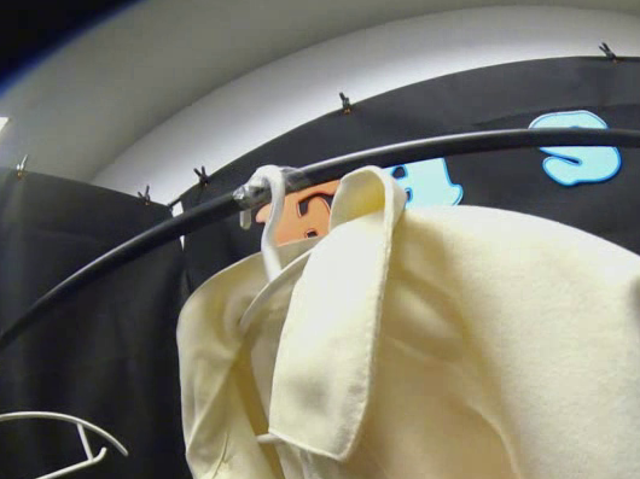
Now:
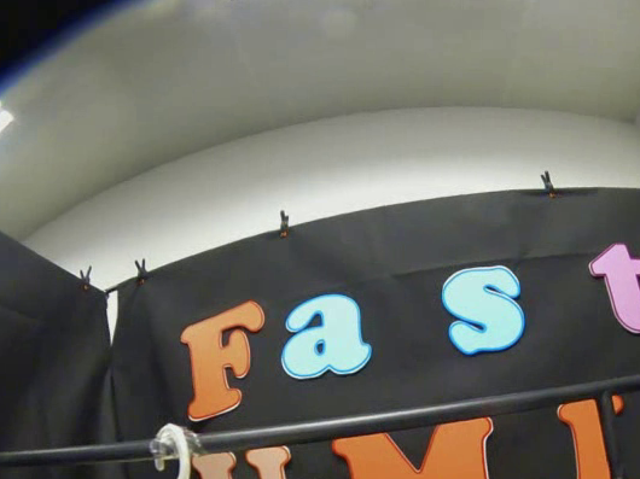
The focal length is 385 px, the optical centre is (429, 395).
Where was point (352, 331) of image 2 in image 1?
[439, 175]
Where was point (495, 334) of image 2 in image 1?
[592, 167]
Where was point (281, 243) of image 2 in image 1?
[347, 118]
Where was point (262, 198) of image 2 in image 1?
[313, 98]
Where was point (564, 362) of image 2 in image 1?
out of view
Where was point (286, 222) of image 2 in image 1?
[347, 102]
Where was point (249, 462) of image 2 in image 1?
hidden
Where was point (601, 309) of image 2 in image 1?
out of view
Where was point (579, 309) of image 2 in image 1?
out of view
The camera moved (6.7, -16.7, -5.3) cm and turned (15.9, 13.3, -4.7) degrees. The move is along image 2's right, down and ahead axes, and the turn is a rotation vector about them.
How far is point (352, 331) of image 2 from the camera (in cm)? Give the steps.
Same point in image 1: (439, 175)
Lens distortion: too large to triangulate
Depth by eye ~ 96.9 cm
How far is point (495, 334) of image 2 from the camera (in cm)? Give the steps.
Same point in image 1: (592, 167)
Lens distortion: too large to triangulate
Depth by eye ~ 92.7 cm
